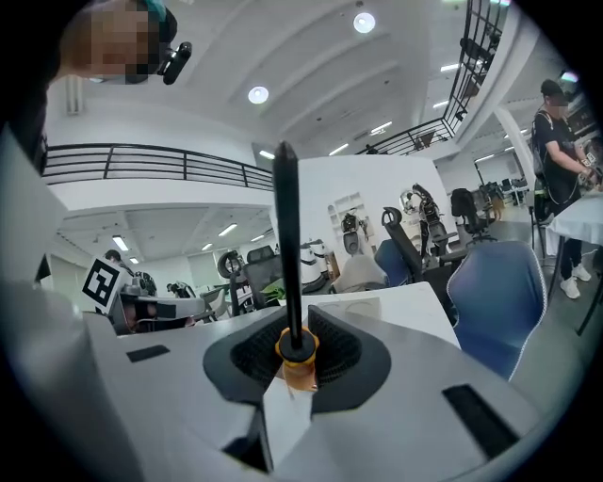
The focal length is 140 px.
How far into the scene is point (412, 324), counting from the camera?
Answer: ~0.31 metres
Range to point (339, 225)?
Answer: ~3.62 metres
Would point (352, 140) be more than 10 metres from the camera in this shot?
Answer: No
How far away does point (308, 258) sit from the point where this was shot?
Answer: ~3.14 metres
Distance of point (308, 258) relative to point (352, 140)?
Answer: ~7.19 metres
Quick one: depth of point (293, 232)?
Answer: ~0.06 metres
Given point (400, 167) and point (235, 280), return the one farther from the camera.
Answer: Point (400, 167)
